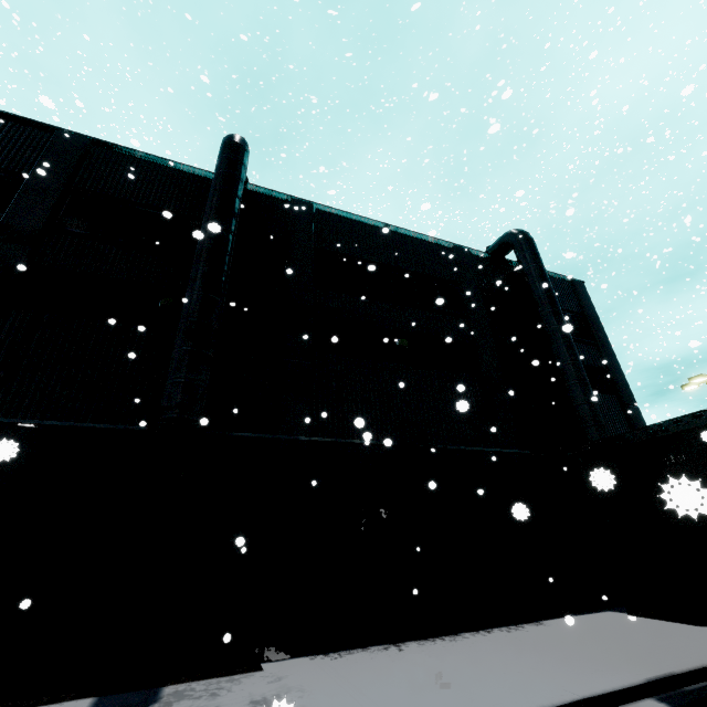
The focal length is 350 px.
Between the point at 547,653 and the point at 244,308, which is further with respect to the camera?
the point at 244,308

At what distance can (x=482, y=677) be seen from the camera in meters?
6.23

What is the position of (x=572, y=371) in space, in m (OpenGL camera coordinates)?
(8.45, -0.70, -13.62)

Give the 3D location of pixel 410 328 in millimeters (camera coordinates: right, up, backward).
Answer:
(2246, 981, -13953)

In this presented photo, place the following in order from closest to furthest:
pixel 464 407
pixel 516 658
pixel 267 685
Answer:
pixel 464 407 → pixel 267 685 → pixel 516 658

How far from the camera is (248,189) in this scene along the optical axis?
14.2 meters

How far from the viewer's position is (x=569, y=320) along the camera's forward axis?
18562 millimetres

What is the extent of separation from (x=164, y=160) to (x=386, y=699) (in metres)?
16.4

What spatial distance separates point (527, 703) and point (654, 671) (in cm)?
288

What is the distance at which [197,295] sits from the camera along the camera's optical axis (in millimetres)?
9148

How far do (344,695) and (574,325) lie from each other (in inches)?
739

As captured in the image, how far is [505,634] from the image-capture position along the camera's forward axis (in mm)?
8969

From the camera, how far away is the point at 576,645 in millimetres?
7820

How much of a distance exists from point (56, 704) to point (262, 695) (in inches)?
136

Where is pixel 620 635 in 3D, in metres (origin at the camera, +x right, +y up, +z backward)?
(6.36, -6.72, -8.42)

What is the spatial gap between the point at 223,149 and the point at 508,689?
15610 millimetres

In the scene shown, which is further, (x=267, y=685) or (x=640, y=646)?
(x=640, y=646)

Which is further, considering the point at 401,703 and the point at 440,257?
the point at 440,257

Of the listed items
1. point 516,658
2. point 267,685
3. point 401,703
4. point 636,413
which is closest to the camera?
point 401,703

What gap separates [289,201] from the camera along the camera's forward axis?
14.8 m

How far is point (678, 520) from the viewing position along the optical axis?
5555 millimetres

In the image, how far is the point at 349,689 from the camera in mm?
5961

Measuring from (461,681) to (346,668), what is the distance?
2261 mm
